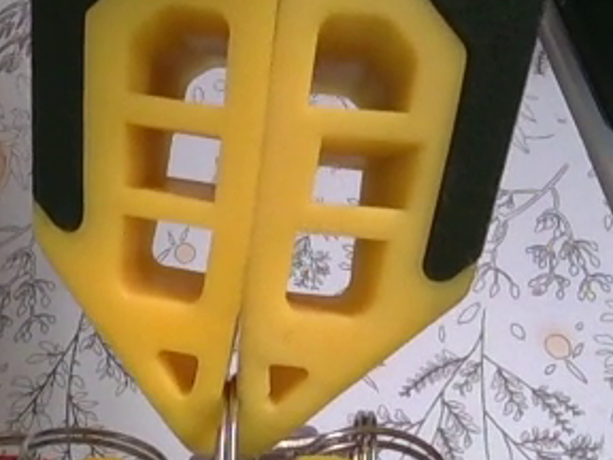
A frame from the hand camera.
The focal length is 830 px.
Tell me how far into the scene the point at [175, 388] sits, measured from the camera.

0.102 m

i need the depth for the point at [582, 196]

0.336 m

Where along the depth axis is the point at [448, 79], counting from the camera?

0.089 m

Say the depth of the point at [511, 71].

0.089 m

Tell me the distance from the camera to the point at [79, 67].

0.089 m

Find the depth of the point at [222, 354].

0.100 m

